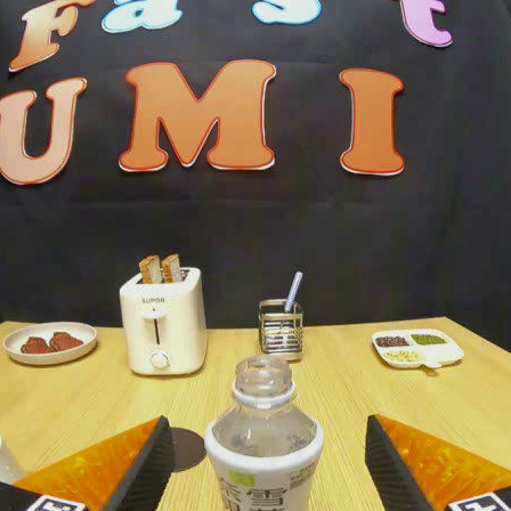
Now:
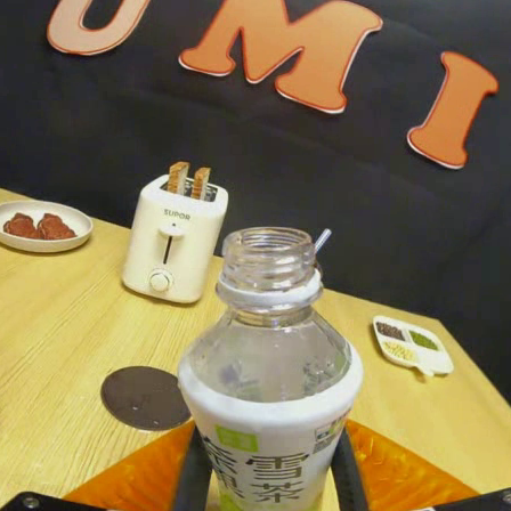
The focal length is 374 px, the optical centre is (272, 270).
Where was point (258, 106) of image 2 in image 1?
[200, 185]
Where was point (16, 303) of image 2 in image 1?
[45, 403]
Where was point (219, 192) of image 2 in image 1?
[191, 271]
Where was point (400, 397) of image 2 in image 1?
[414, 395]
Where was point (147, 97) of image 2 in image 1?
[104, 206]
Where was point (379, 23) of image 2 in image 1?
[273, 69]
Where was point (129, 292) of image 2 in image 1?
[138, 376]
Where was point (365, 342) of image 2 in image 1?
[368, 358]
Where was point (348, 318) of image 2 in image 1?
[347, 342]
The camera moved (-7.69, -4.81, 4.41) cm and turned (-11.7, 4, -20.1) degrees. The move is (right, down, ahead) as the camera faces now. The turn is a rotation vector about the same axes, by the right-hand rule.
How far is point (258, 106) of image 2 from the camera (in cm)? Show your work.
Same point in image 1: (200, 185)
Lens distortion: too large to triangulate
Depth ≈ 68.7 cm
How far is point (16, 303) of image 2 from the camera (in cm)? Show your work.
Same point in image 1: (45, 403)
Lens distortion: too large to triangulate
Depth ≈ 39.7 cm
